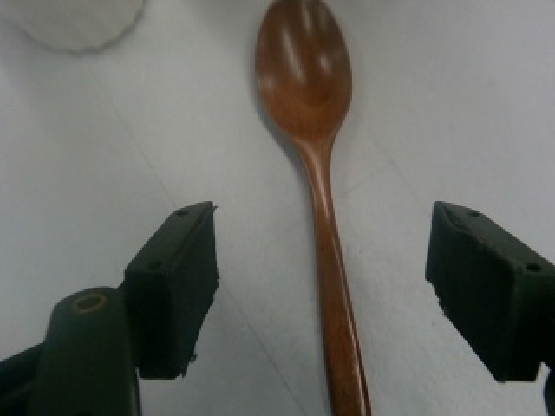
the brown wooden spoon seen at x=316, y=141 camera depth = 6.4 in
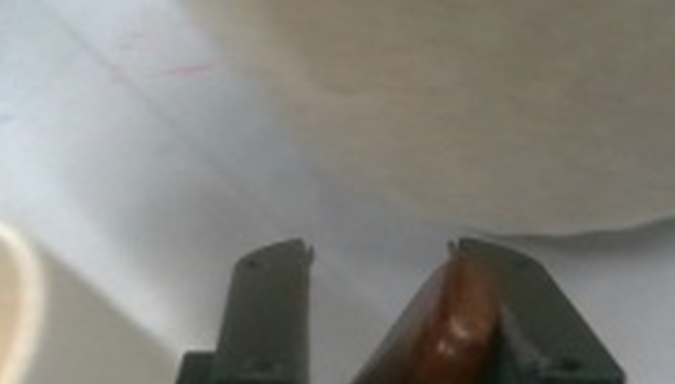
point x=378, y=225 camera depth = 8.5 in
